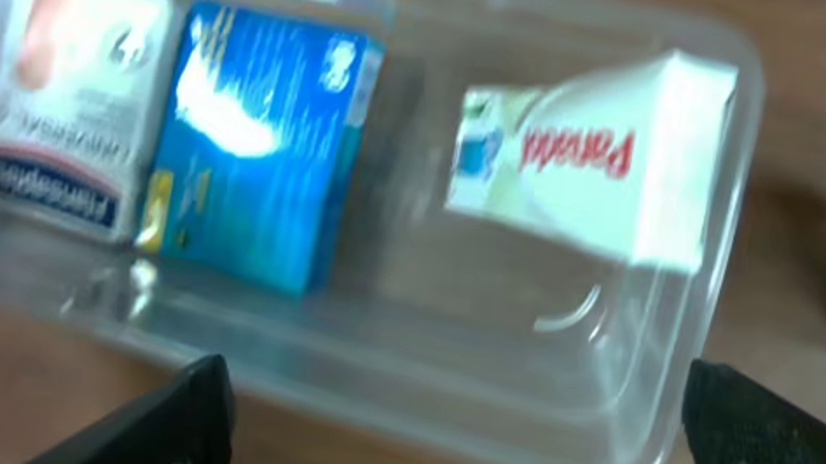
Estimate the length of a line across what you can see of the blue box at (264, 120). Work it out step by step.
True size ≈ 10.8 cm
Opposite edges: (227, 271), (289, 19)
Size in the image = √((289 − 227)² + (271 − 19)²) = 260 px
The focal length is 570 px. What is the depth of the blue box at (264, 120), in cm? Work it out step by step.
Depth = focal length × true size ÷ size in the image = 570 × 10.8 ÷ 260 = 23.7 cm
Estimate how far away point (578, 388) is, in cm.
25.0
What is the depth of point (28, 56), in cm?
23.9
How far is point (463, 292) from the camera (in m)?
0.258
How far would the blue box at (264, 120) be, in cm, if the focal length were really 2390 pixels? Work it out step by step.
Depth = focal length × true size ÷ size in the image = 2390 × 10.8 ÷ 260 = 99.3 cm
